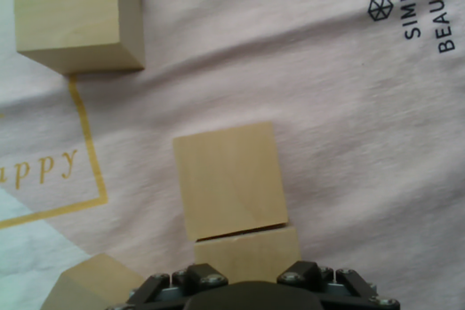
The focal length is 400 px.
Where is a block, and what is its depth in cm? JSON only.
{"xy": [80, 35], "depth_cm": 23.4}
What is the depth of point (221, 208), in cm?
23.1
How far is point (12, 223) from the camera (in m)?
0.283
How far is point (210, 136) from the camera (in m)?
0.234
